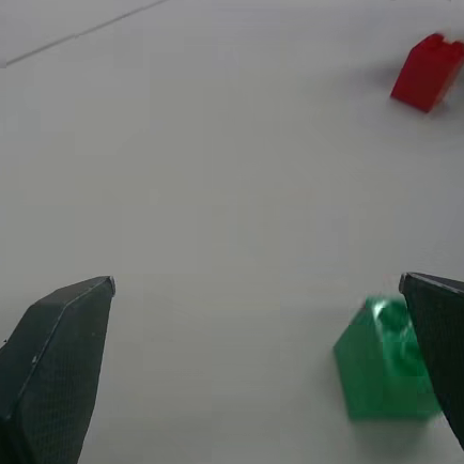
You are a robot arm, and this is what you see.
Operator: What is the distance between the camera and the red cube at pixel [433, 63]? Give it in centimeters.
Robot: The depth is 28 centimeters.
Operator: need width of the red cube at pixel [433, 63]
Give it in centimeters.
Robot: It measures about 3 centimeters.
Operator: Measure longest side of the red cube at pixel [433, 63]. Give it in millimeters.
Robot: About 49 millimeters, I think.
